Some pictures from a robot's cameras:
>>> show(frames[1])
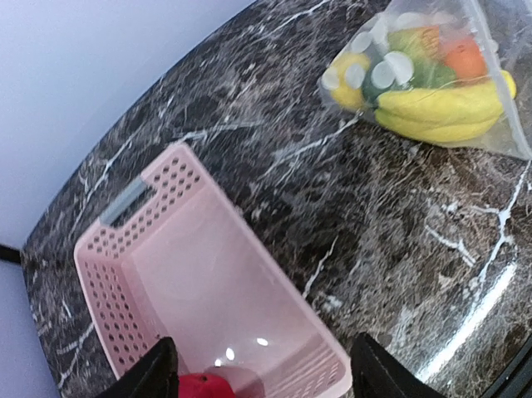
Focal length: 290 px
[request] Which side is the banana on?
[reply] right
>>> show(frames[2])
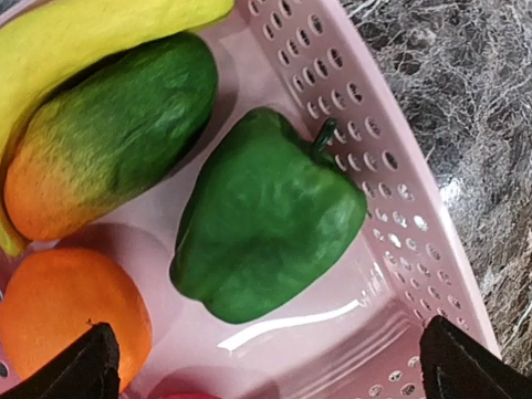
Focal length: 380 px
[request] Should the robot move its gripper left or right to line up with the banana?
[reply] left
